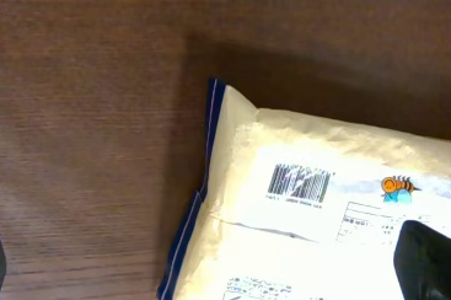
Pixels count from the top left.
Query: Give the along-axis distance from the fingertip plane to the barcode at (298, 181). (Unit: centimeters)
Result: 7.0 cm
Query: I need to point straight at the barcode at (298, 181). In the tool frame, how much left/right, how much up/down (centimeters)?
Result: Right 4.2 cm and down 3.4 cm
